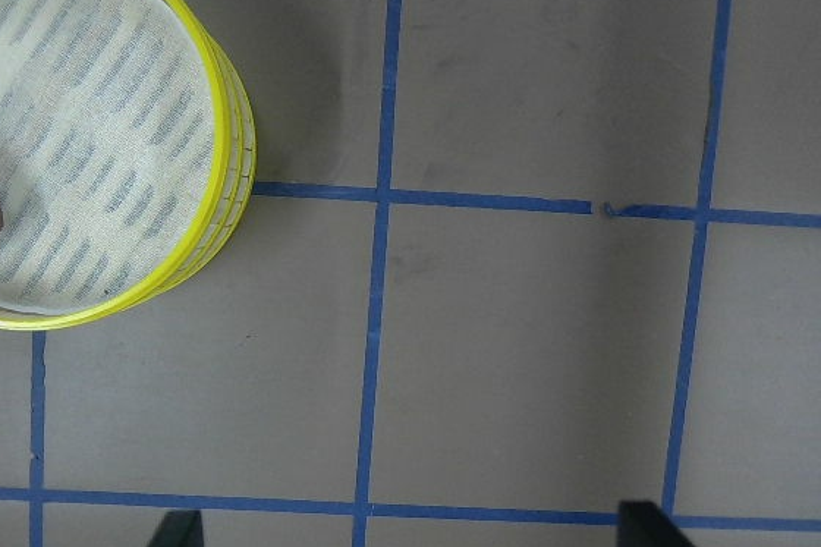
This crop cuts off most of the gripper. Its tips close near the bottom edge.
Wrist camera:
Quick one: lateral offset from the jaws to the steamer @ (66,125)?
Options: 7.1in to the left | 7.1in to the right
7.1in to the left
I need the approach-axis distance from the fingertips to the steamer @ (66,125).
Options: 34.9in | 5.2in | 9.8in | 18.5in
9.8in
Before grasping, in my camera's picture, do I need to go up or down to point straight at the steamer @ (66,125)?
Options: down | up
up
